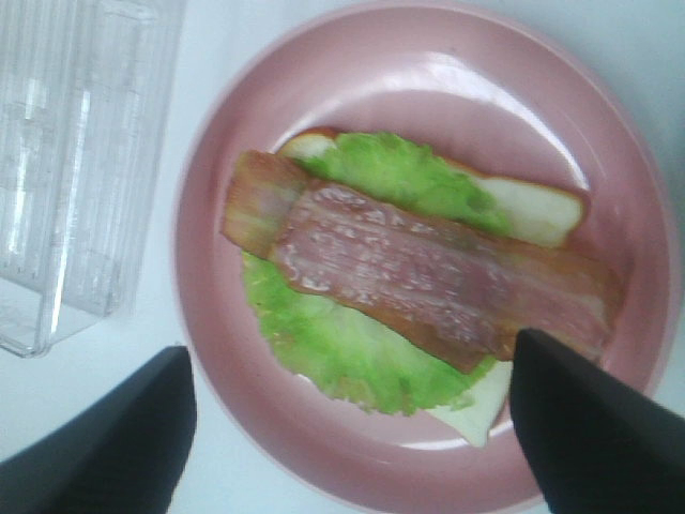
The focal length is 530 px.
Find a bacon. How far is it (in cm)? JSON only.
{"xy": [457, 288], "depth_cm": 20.3}
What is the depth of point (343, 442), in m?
0.252
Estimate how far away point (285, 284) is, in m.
0.234
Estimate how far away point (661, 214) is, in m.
0.192
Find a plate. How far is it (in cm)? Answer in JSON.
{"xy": [447, 75], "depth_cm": 22.8}
